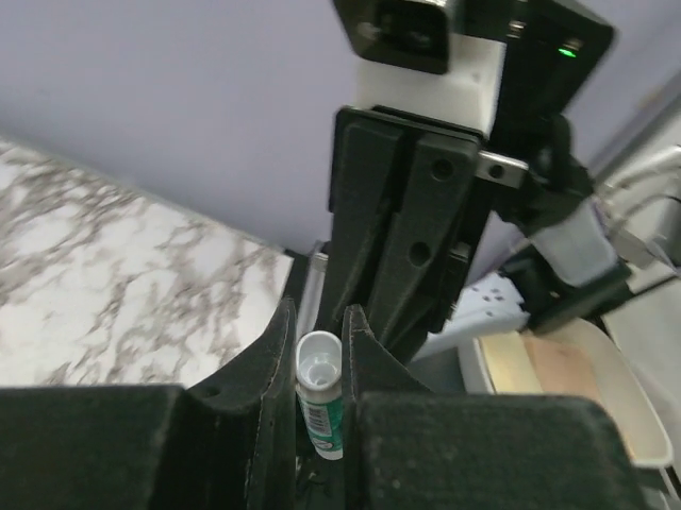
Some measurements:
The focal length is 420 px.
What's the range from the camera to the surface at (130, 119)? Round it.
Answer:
From the viewpoint of this photo, the surface at (130, 119) is 25 in away.
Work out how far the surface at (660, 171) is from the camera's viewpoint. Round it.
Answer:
The surface at (660, 171) appears at a camera distance of 41 in.
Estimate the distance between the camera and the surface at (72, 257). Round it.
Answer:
The range from the camera to the surface at (72, 257) is 22 in.
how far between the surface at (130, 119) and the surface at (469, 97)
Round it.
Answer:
The surface at (130, 119) and the surface at (469, 97) sit about 25 in from each other.
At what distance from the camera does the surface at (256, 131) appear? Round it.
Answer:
Along the camera's viewing axis, the surface at (256, 131) is 25 in out.
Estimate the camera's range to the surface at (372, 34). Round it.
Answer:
The distance from the camera to the surface at (372, 34) is 6 in.
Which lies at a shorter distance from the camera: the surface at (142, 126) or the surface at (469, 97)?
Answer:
Between the surface at (142, 126) and the surface at (469, 97), the lens is nearest to the surface at (469, 97).
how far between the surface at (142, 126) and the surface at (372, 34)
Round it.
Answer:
The real-world distance between the surface at (142, 126) and the surface at (372, 34) is approximately 24 in.
